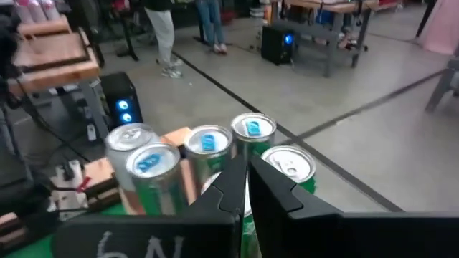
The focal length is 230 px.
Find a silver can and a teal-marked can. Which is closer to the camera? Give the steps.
Silver can: pixel (153, 161), depth: about 23.6 cm
Teal-marked can: pixel (254, 126), depth: about 27.6 cm
Depths: 23.6 < 27.6
Answer: silver can
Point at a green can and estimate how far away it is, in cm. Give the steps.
Pixel: (287, 158)
Edges: (272, 146), (313, 176)
Span in the image = sqrt((313 - 272)^2 + (176 - 146)^2) = 51 px
True span: about 5.2 cm
Depth = focal length * true span / span in the image = 230 * 5.2 / 51 = 23.5 cm
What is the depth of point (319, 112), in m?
2.289
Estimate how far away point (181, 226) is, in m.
0.036
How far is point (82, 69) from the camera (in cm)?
124.0
